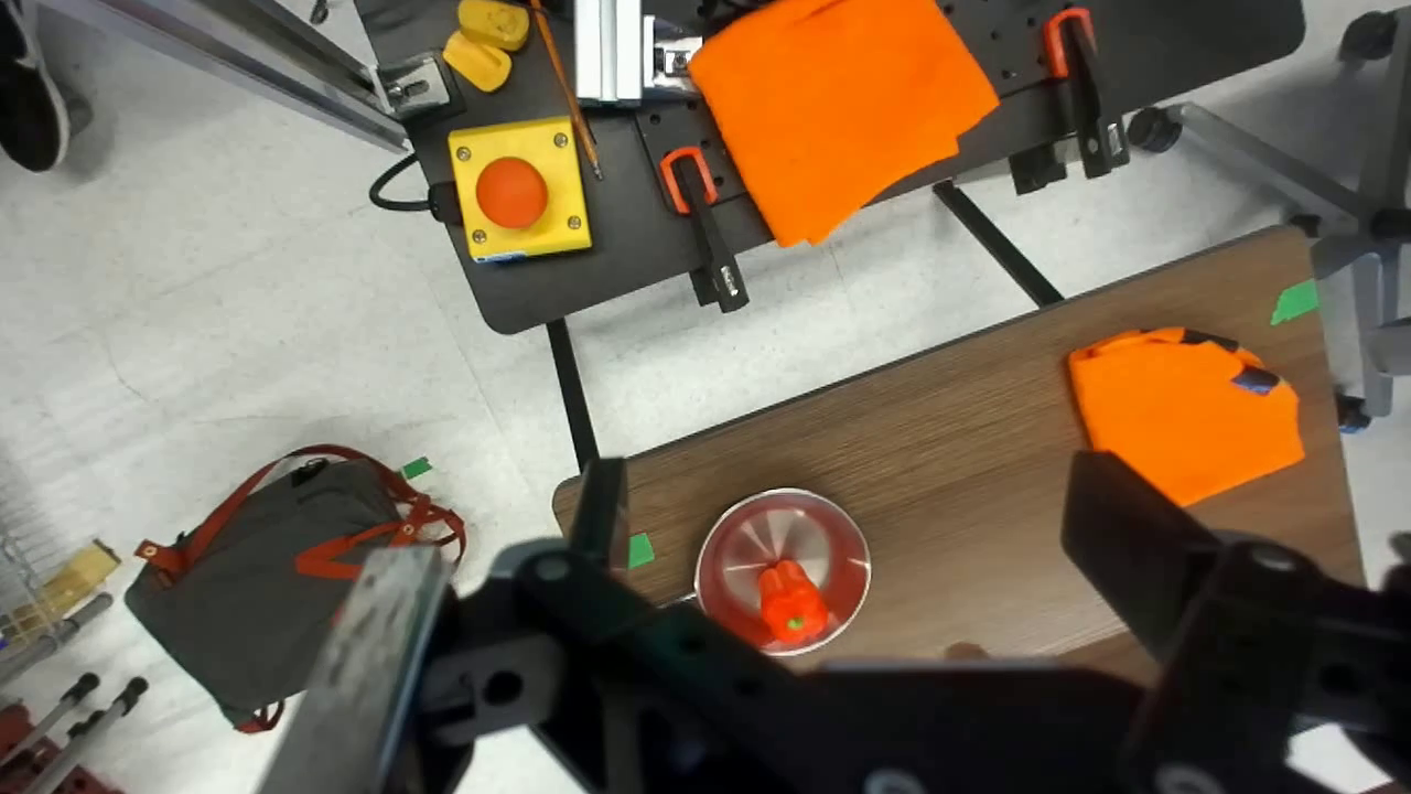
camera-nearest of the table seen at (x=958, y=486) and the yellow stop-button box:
The yellow stop-button box.
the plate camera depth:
651 millimetres.
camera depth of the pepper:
618 millimetres.
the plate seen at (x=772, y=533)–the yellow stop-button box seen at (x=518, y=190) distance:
337 millimetres.
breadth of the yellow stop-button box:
75 millimetres.
